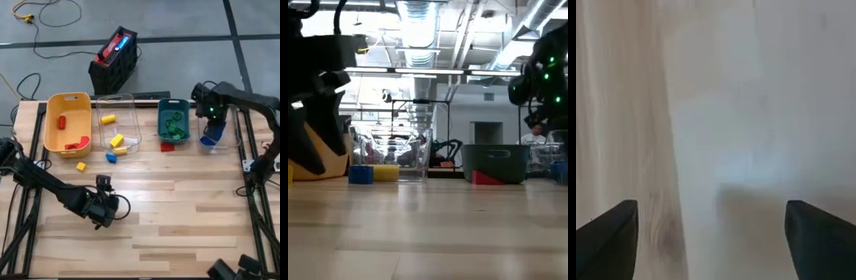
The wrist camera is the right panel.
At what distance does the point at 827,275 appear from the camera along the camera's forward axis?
0.273 feet

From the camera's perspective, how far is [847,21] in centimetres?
13.2

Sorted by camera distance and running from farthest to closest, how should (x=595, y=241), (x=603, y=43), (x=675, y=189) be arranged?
(x=603, y=43), (x=675, y=189), (x=595, y=241)

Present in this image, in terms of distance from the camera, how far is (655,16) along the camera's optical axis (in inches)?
6.36

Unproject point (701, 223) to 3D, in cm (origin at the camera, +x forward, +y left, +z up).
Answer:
(14.5, 0.6, -3.5)

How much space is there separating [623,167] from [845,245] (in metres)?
0.112

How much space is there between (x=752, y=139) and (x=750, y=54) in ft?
0.113

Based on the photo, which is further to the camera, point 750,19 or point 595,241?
point 750,19

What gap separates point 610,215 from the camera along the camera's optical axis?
9.0 cm

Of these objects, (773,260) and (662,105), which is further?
(662,105)

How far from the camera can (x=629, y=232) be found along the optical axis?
9.0 cm

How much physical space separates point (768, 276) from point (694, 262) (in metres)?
0.031

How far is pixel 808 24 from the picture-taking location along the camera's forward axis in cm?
13.7

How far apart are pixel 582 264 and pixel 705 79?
0.336ft

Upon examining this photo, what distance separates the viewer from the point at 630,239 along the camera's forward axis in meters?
0.092

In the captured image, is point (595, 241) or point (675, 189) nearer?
point (595, 241)

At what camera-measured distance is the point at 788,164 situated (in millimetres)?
135

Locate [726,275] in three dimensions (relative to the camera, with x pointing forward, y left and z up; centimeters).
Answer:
(13.9, -0.4, -5.5)

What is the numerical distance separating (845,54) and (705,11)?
2.38 inches

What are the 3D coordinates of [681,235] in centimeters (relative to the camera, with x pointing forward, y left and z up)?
(14.8, 1.5, -4.1)

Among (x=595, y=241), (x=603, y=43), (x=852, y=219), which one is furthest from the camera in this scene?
(x=603, y=43)

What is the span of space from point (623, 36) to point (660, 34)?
0.070ft

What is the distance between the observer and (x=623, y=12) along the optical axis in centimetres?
16.8
